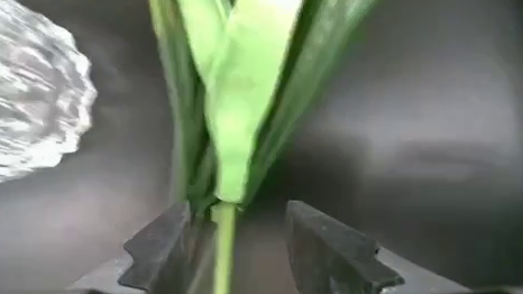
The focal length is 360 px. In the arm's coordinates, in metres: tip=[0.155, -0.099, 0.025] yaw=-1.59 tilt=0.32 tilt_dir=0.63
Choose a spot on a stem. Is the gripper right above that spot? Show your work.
Stem: at (225, 210)
Going straight down, the gripper lands at: (250, 202)
Error right in the image ≈ -0.010 m
Error up in the image ≈ -0.005 m
Image right, in the arm's axes = (cos(yaw), sin(yaw)) = (cos(-1.59), sin(-1.59)) = (-0.019, -1.000)
Image up, in the arm's axes = (-sin(yaw), cos(yaw)) = (1.000, -0.019)
Move = error right × image right + error up × image up = -0.010 × (-0.019, -1.000) + (-0.005) × (1.000, -0.019) = (-0.005, 0.010) m
New position = tip + move = (0.155, -0.099) + (-0.005, 0.010) = (0.150, -0.089) m
Distance to move = √((-0.005)² + 0.010²) = 0.011 m
Lined up (within 0.02 m)? 0.011 < 0.02, so yes
